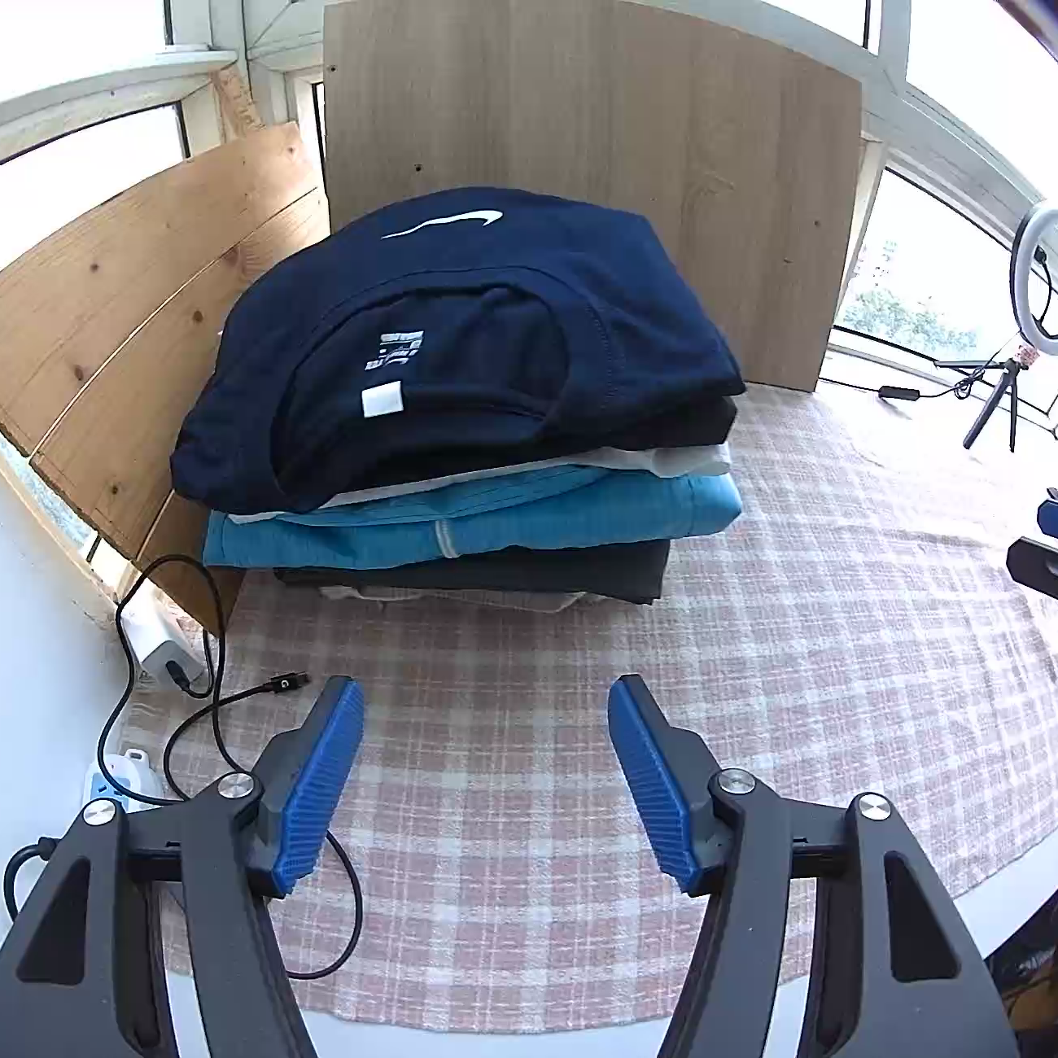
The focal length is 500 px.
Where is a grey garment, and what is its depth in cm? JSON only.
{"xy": [618, 570], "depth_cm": 26.1}
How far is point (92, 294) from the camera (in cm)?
18.8
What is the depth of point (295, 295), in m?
0.241
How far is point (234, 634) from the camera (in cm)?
30.8
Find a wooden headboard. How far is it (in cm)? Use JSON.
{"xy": [89, 347], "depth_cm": 19.4}
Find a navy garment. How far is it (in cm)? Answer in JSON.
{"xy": [487, 325], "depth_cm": 20.1}
